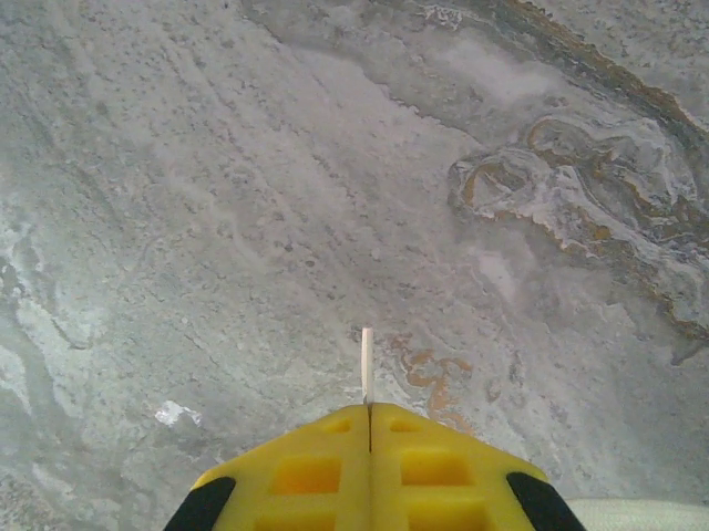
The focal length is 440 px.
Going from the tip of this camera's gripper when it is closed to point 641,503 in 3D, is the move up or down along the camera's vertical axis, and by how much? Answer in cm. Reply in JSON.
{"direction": "down", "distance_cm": 4.6}

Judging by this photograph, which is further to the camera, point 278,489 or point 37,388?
point 37,388

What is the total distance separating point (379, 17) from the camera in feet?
0.44

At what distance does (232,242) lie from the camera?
0.446 feet

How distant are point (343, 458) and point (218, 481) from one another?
1.9cm

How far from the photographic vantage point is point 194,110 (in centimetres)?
13.3

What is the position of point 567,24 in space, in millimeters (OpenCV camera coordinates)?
(67, -77, 138)

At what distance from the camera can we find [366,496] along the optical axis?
58mm

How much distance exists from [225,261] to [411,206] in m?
0.06

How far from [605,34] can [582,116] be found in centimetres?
2.7

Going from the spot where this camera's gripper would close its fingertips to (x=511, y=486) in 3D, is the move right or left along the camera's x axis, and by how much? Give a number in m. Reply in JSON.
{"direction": "right", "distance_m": 0.019}

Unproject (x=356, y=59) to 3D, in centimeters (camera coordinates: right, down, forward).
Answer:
(-0.1, -6.5, 13.5)

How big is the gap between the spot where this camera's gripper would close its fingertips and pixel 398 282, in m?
0.06

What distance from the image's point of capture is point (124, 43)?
5.18 inches

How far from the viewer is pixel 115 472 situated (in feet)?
0.45

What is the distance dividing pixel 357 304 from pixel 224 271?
43 millimetres

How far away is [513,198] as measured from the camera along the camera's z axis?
14.0cm

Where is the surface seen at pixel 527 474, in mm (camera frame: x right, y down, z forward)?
(24, 30, 62)

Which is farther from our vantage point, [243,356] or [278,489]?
[243,356]

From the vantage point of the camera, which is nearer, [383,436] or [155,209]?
[383,436]

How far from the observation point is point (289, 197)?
13.6cm

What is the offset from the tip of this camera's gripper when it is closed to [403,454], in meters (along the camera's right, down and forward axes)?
(0.006, -0.005, -0.023)

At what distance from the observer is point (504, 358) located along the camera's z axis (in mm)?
142

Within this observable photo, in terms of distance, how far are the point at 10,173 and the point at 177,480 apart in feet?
0.36

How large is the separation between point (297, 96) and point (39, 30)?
0.08 meters
